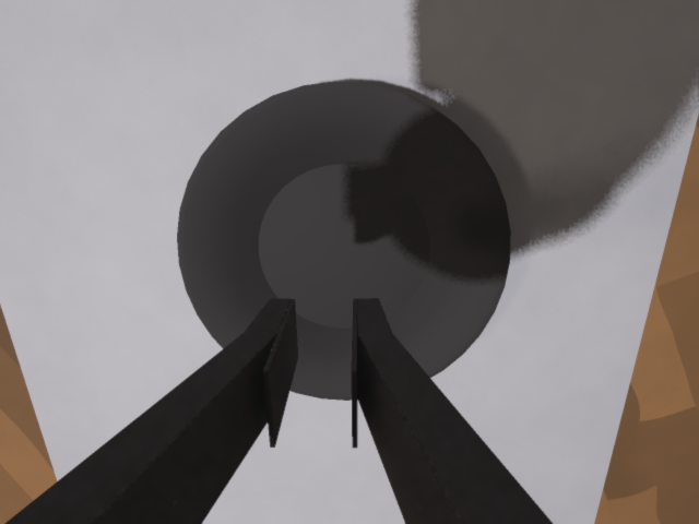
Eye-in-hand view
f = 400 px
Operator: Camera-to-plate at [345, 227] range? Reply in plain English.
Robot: About 19 centimeters from the camera.
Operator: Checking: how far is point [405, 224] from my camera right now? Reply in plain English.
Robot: 19 centimeters or so.
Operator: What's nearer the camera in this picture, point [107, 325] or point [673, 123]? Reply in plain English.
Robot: Point [673, 123] is nearer.
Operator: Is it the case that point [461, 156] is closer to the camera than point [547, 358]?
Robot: yep
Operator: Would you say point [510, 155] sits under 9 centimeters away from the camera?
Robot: nope
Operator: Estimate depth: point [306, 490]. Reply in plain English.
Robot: Roughly 25 centimeters.
